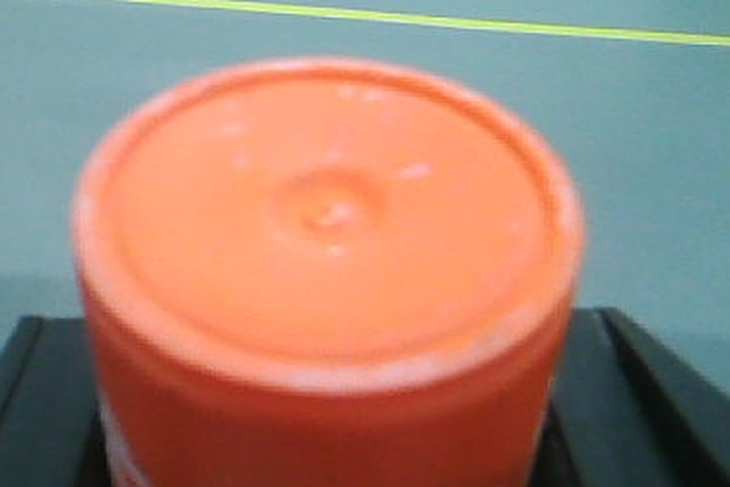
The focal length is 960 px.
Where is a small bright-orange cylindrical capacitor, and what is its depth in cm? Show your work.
Pixel: (327, 247)
Edges: (90, 335), (564, 335)
Size in pixels = 564 - 90 = 474 px
Actual size: about 3.9 cm
Distance = focal length * actual size / size in pixels = 960 * 3.9 / 474 = 7.9 cm
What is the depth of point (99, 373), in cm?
8.3
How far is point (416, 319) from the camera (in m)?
0.075
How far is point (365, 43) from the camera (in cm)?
252.4
